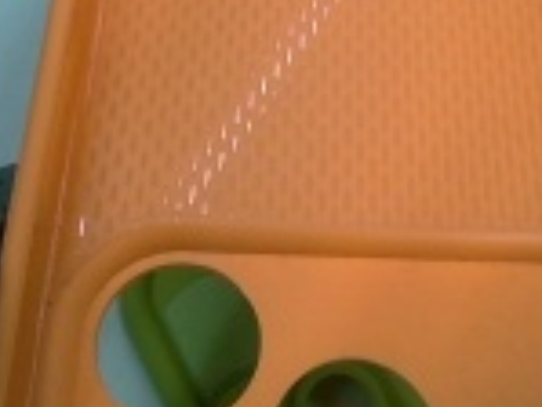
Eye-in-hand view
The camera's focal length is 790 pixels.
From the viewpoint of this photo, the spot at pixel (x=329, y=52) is 3.4 inches away.
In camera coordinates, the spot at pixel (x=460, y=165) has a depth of 3.2 inches.
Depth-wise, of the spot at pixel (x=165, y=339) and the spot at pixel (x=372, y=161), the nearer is the spot at pixel (x=372, y=161).
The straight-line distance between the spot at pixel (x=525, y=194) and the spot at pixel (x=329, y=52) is 1.0 inches.
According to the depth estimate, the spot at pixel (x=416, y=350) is 3.1 inches from the camera.
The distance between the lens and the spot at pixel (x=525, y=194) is 3.2 inches.
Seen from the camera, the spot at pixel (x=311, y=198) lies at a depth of 3.2 inches.
